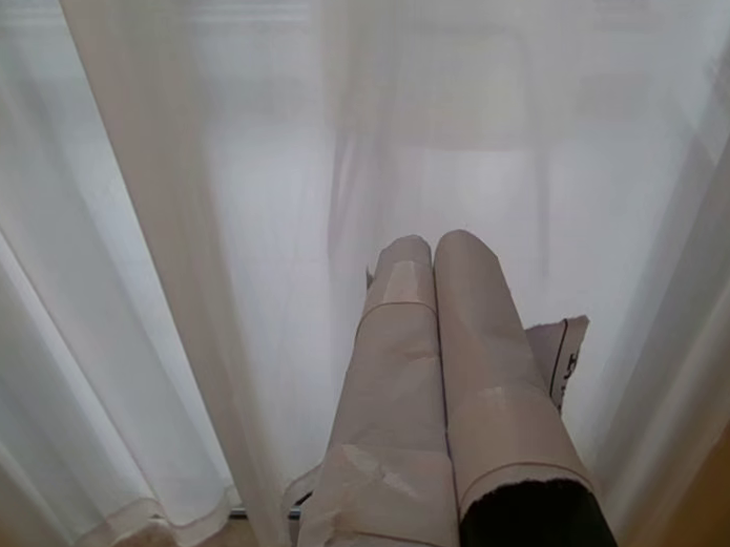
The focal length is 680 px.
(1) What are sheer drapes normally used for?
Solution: They soften daylight and give some privacy at a window.
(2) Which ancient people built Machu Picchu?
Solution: The Inca built Machu Picchu.
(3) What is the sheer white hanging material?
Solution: It is a curtain.
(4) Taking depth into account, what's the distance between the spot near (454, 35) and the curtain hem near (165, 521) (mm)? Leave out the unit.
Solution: 975
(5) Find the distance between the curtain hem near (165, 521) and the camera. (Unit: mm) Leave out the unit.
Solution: 1192
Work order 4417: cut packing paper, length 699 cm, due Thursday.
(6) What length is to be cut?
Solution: 699 cm
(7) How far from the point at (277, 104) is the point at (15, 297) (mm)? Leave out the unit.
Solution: 409
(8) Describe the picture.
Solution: Two paper-wrapped tubes side by side point toward pale, see-through drapes with light coming through them.
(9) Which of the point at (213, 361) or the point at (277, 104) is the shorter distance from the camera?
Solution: point at (277, 104)
